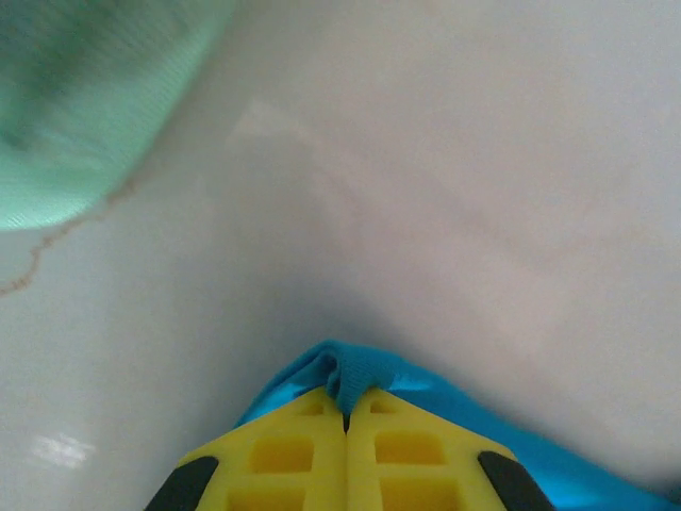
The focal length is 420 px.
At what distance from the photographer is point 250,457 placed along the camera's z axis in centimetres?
6.4

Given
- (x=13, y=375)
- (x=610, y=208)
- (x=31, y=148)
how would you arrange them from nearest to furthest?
(x=31, y=148) < (x=13, y=375) < (x=610, y=208)

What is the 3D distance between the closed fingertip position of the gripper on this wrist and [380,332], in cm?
4.1

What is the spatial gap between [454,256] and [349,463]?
0.084m

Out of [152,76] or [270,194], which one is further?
[270,194]

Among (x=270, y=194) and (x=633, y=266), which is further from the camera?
(x=633, y=266)

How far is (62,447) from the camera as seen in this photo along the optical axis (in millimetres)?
119

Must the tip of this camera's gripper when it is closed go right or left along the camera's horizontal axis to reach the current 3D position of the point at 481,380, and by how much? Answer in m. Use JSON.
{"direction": "right", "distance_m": 0.046}

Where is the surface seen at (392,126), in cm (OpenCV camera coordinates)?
(1.5, -3.7, 12.1)

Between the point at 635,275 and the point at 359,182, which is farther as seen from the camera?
the point at 635,275

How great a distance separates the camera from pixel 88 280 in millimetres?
113

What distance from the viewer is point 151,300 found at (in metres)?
0.117

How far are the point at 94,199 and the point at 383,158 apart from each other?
0.078 meters

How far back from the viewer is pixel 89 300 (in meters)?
0.114

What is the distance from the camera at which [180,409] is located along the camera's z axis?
0.124 meters

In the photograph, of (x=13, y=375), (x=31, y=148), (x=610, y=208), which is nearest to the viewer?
(x=31, y=148)

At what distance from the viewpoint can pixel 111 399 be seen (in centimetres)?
12.0

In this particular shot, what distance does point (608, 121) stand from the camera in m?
0.134

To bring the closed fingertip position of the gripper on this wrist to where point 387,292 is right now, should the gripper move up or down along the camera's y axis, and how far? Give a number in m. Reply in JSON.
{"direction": "up", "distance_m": 0.023}

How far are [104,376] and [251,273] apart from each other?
51 millimetres

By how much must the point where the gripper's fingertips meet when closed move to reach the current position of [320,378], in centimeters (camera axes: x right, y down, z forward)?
(-0.7, -0.3, 1.5)

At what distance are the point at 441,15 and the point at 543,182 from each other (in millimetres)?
60

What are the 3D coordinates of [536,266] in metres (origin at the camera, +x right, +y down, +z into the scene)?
(0.065, 0.004, 0.138)

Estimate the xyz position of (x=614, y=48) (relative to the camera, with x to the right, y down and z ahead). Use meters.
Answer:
(0.086, -0.065, 0.129)

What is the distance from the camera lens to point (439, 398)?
13.1cm

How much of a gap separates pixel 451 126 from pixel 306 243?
55mm

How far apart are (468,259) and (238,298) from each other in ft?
0.236
